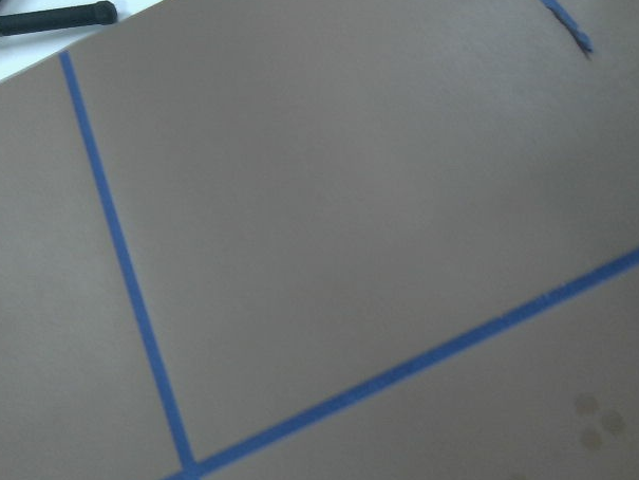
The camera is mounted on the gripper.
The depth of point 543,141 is 37 centimetres.
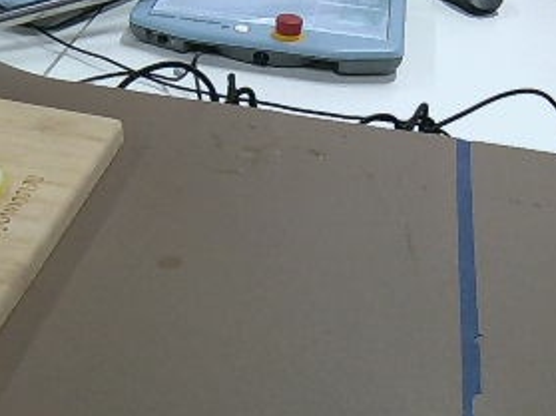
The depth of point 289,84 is 96 centimetres.
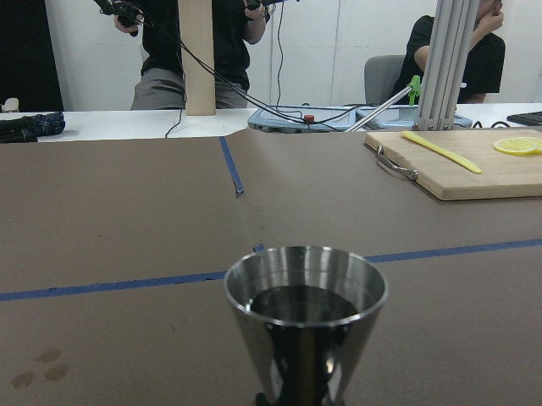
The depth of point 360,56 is 261 centimetres.
